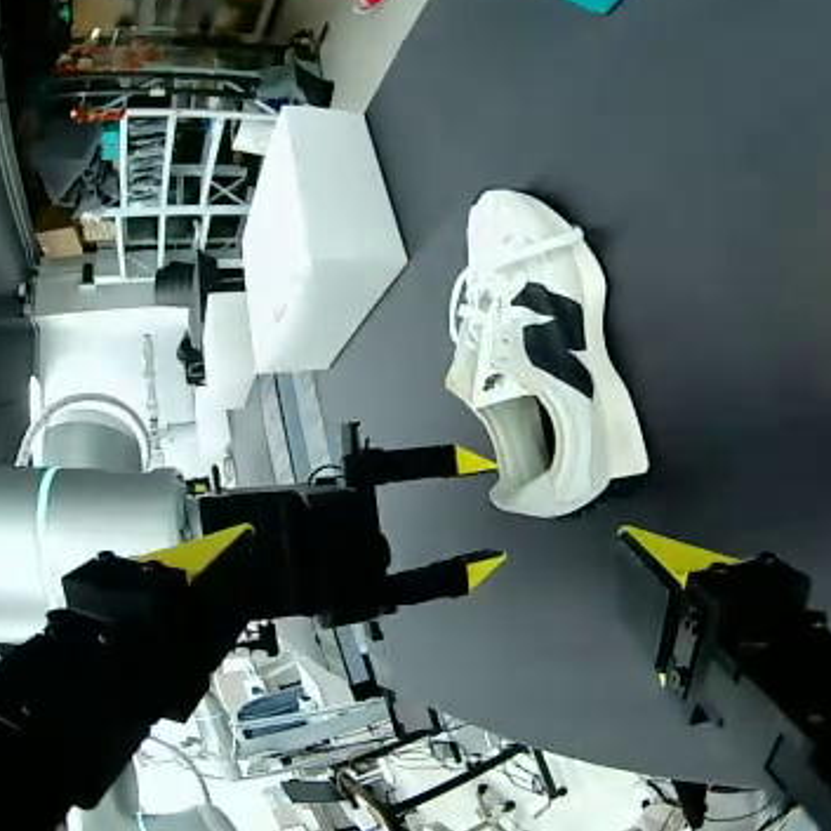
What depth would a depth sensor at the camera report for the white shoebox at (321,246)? Approximately 595mm.
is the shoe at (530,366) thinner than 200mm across Yes.
